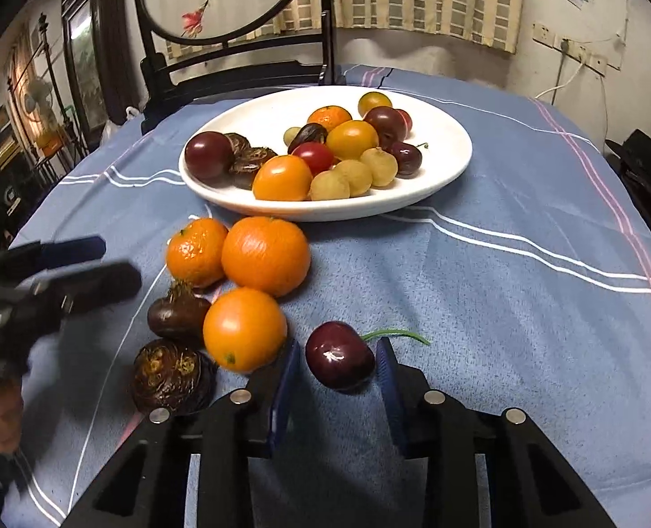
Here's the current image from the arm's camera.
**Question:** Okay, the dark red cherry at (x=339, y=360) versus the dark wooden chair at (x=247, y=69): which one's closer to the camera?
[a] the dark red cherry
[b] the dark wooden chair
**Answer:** a

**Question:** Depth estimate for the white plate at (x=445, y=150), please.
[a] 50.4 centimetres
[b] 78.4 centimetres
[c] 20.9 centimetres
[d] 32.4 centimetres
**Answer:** c

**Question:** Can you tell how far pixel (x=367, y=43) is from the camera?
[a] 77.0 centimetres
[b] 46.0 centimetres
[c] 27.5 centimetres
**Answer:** a

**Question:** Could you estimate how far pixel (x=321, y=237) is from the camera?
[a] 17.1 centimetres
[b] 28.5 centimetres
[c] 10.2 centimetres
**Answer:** a

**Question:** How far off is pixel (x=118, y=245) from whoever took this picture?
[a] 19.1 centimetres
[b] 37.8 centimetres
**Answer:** a

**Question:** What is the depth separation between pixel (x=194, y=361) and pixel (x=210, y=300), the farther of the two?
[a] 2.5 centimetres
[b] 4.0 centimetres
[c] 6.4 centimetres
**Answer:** b

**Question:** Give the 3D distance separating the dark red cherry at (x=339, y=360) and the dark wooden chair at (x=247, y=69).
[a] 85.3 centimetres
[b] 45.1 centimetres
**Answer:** b

